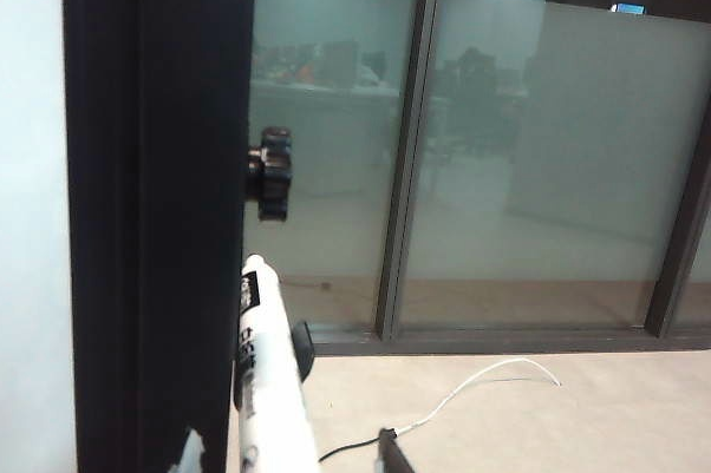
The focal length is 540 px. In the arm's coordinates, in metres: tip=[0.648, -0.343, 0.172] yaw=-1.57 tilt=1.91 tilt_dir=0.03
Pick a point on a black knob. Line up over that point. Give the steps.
Black knob: at (271, 170)
Where the gripper would land: (287, 460)
Gap right in the image: about -0.011 m
Gap up in the image: about 0.032 m
Image right, in the arm's axes = (cos(yaw), sin(yaw)) = (cos(-1.57), sin(-1.57)) = (0.001, -1.000)
Image up, in the arm's axes = (-sin(yaw), cos(yaw)) = (1.000, 0.001)
Move = gap right * image right + gap up * image up = -0.011 * (0.001, -1.000) + 0.032 * (1.000, 0.001) = (0.032, 0.011) m
New position = tip + move = (0.648, -0.343) + (0.032, 0.011) = (0.680, -0.332) m
Length of the move = sqrt(0.032^2 + 0.011^2) = 0.034 m
Already lined up (within 0.02 m)? 0.034 >= 0.02, so no
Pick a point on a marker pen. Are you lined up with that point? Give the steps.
Marker pen: at (271, 419)
Where the gripper would land: (287, 460)
Gap right in the image: about -0.005 m
Gap up in the image: about 0.012 m
Image right, in the arm's axes = (cos(yaw), sin(yaw)) = (cos(-1.57), sin(-1.57)) = (0.001, -1.000)
Image up, in the arm's axes = (-sin(yaw), cos(yaw)) = (1.000, 0.001)
Move = gap right * image right + gap up * image up = -0.005 * (0.001, -1.000) + 0.012 * (1.000, 0.001) = (0.012, 0.005) m
New position = tip + move = (0.648, -0.343) + (0.012, 0.005) = (0.660, -0.338) m
Length of the move = sqrt(0.012^2 + 0.005^2) = 0.013 m
Lined up (within 0.02 m)? 0.013 < 0.02, so yes
